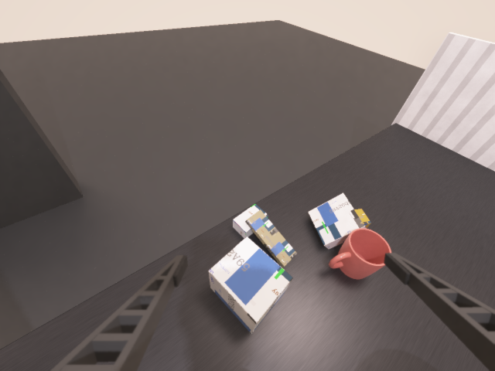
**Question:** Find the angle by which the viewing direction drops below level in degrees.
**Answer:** 47 degrees

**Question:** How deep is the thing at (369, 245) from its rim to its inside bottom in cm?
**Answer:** 7.6 cm

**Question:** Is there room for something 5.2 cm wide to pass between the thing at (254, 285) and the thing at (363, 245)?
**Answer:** yep

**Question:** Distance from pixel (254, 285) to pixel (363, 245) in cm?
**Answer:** 26.9 cm

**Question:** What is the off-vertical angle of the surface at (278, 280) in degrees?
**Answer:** 90 degrees

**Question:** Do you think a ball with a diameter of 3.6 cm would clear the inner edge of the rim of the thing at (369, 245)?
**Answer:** yep

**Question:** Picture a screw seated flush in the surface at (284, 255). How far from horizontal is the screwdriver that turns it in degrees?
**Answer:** 73 degrees

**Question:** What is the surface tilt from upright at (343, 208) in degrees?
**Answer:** 50 degrees

